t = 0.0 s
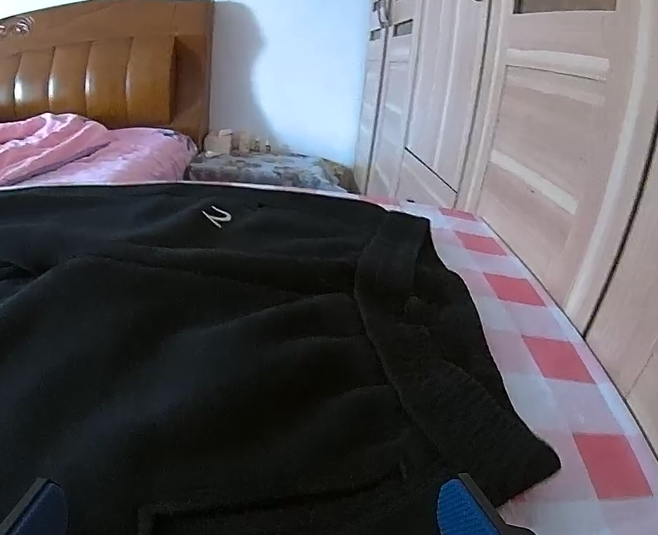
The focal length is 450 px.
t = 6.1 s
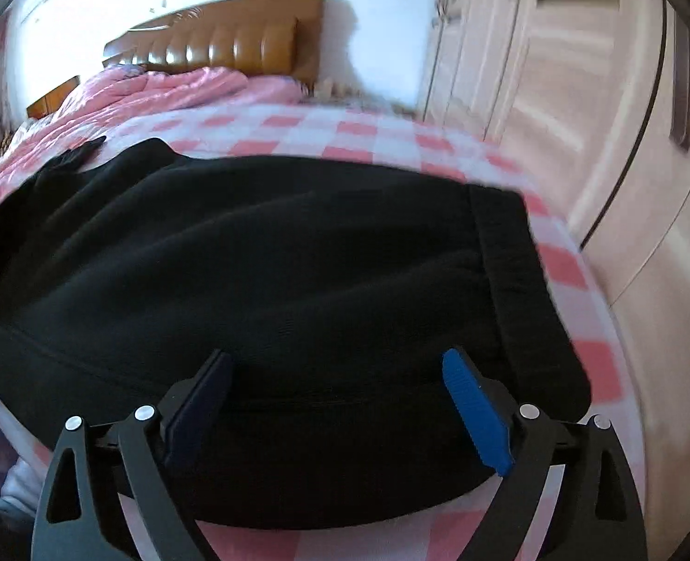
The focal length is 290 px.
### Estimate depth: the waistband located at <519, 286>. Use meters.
about 0.138 metres

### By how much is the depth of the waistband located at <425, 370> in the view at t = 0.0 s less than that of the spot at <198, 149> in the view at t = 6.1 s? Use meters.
0.049 metres

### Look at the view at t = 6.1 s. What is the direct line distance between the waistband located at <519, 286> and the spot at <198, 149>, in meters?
about 0.370 metres

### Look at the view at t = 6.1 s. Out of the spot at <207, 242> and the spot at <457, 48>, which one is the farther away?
the spot at <457, 48>

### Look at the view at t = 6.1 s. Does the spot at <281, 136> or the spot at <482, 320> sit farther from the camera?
the spot at <281, 136>

